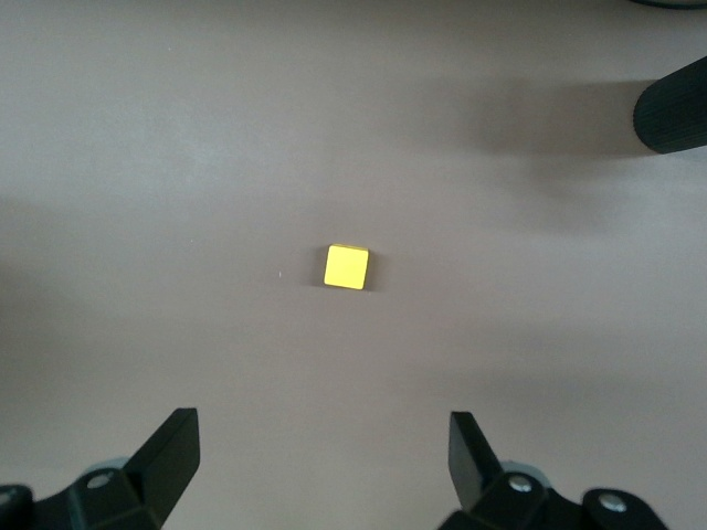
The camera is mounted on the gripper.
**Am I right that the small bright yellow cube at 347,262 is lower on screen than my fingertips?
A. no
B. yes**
A

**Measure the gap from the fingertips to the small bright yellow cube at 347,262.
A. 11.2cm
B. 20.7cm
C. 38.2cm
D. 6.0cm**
C

